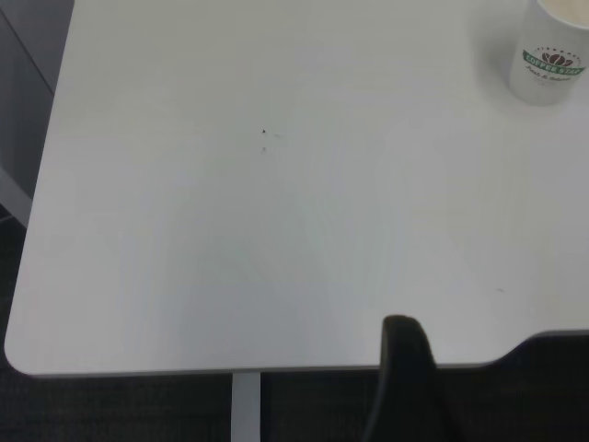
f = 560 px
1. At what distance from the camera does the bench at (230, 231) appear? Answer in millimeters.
531 mm or so.
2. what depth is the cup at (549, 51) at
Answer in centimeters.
Roughly 52 cm.
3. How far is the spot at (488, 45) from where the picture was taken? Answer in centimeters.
Roughly 62 cm.
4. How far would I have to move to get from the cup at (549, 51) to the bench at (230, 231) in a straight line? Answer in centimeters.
My estimate is 33 cm.
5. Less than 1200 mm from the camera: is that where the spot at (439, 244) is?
yes
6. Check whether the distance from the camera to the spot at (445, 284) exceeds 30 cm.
yes
